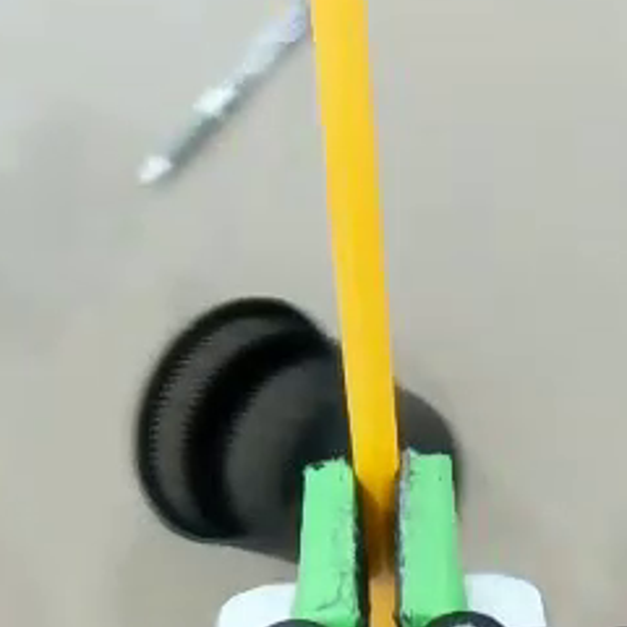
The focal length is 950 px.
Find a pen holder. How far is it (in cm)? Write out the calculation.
Pixel: (215, 424)
Opposite edges: (189, 536), (301, 312)
Apparent size = √((301 − 189)² + (536 − 312)²) = 250 px
Real size ≈ 8.1 cm
Distance = focal length × real size / apparent size = 950 × 8.1 / 250 = 30.8 cm
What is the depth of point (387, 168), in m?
0.427
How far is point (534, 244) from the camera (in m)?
0.381
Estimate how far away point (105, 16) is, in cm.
56.8
